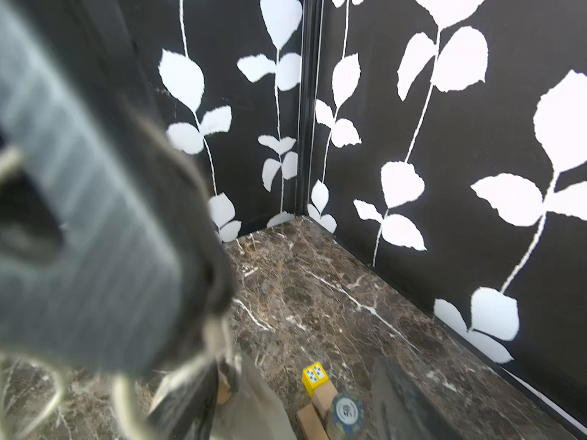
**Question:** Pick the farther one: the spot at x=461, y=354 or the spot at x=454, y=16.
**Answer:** spot at x=461, y=354

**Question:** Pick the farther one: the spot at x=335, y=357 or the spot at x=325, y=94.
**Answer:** spot at x=325, y=94

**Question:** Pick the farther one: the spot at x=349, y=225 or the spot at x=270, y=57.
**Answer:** spot at x=349, y=225

